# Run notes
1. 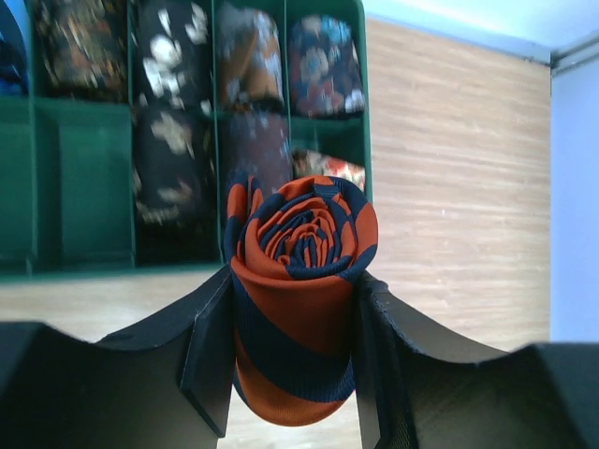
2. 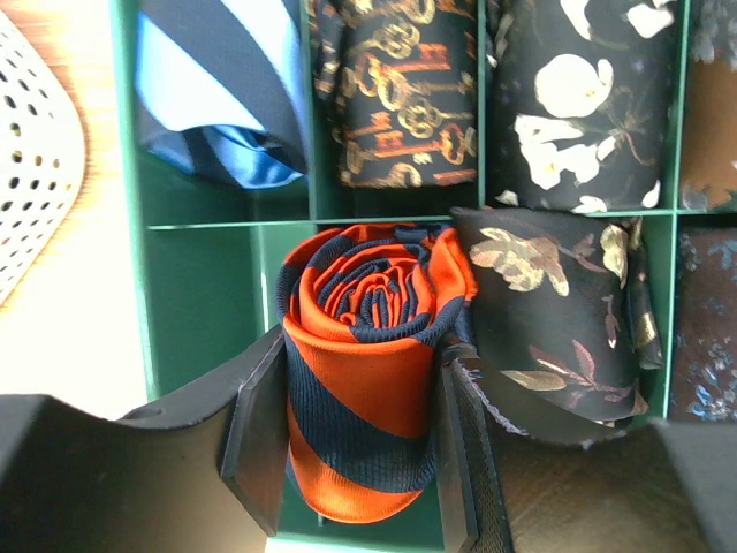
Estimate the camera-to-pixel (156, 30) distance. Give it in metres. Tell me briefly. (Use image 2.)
The depth is 0.136 m.
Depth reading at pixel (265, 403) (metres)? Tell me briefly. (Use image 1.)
The depth is 0.120 m.
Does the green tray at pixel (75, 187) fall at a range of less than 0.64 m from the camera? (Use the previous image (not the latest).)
Yep
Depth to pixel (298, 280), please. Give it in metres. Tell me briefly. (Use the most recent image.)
Its depth is about 0.126 m.
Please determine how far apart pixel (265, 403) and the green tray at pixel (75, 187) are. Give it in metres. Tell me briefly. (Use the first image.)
Around 0.264 m.
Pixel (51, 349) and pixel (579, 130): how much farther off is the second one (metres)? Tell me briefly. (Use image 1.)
by 0.456 m
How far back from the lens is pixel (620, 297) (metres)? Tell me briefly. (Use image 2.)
0.147 m.
